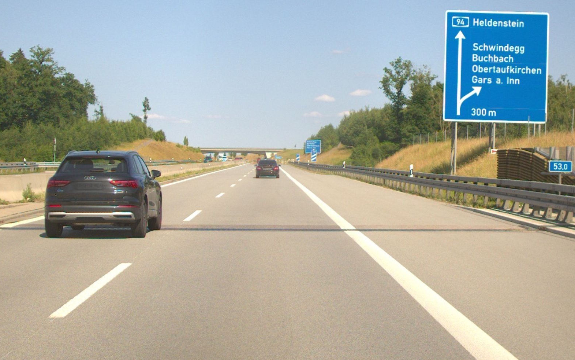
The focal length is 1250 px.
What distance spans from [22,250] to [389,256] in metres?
5.65

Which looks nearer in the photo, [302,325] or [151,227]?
[302,325]

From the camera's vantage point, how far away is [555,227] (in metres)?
26.1

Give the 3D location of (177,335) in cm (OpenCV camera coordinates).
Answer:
(-92, 130, 1057)

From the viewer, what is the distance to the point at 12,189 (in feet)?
116

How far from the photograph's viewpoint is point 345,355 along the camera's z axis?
9749mm

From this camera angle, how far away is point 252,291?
46.0 ft

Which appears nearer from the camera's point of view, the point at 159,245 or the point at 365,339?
the point at 365,339

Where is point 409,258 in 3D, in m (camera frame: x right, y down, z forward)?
(1.82, 1.16, 18.79)

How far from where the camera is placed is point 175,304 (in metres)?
12.9

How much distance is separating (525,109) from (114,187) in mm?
46453

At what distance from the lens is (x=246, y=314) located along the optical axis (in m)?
12.0

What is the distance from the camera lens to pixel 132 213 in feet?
66.7

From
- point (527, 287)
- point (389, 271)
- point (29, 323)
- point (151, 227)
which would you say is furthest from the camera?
point (151, 227)

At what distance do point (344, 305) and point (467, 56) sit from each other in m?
52.5

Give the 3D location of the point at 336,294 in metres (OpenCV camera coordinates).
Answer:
(0.55, 1.26, 13.90)

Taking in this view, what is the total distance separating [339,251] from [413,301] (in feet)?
22.4

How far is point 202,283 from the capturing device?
14.9m

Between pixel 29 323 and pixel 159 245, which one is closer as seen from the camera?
pixel 29 323

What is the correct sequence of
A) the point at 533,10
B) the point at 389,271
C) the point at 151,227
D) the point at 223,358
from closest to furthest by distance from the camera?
the point at 223,358, the point at 389,271, the point at 151,227, the point at 533,10

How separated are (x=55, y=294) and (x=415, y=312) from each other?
4.01 meters

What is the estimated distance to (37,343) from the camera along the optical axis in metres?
10.1

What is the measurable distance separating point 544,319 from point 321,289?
3225 millimetres
